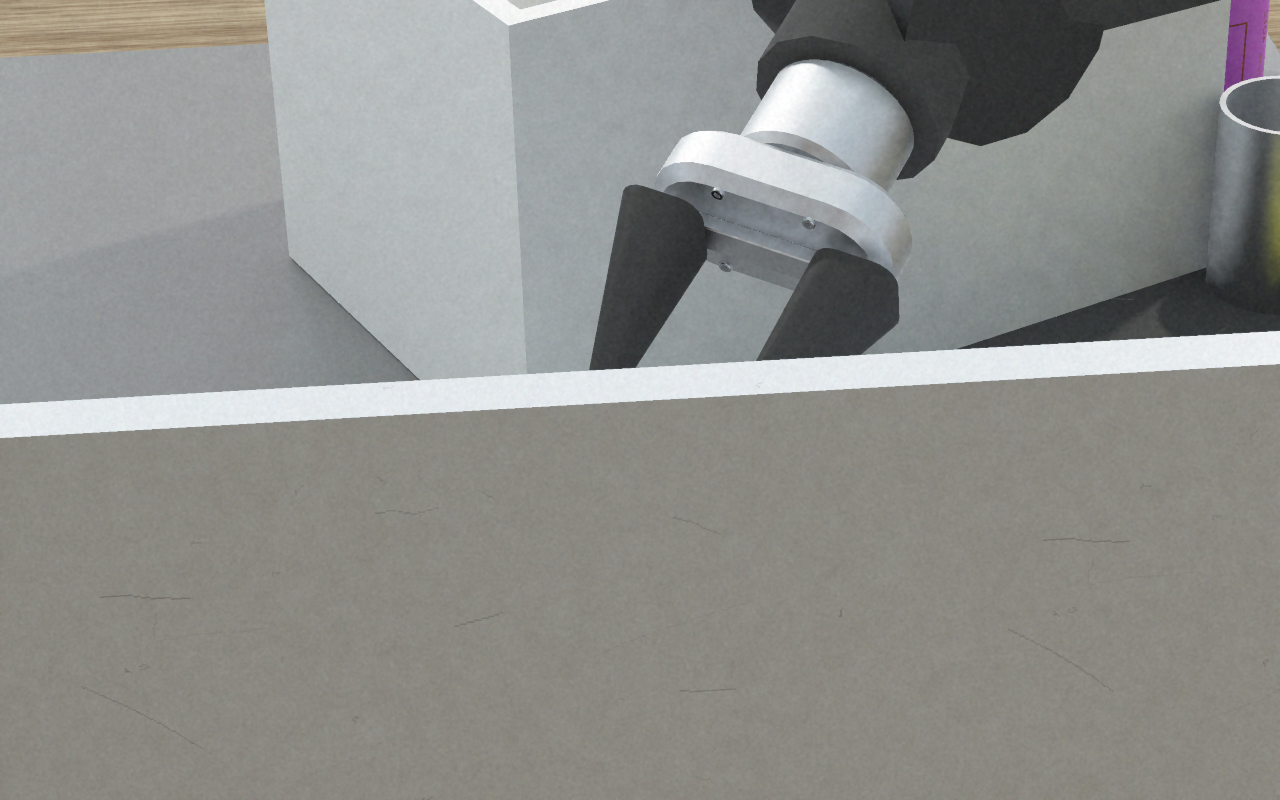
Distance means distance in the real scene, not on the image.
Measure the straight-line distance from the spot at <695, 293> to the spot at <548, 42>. Roughly 0.15 metres.
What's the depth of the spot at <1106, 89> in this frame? Roughly 1.39 metres.
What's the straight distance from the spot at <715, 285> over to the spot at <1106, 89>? Roughly 0.22 metres.
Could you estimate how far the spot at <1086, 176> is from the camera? Roughly 1.41 metres.
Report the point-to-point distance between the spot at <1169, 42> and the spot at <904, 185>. Roughly 0.15 metres.
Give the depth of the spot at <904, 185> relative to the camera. Roughly 1.35 metres.
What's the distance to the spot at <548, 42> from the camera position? Roughly 1.22 metres.
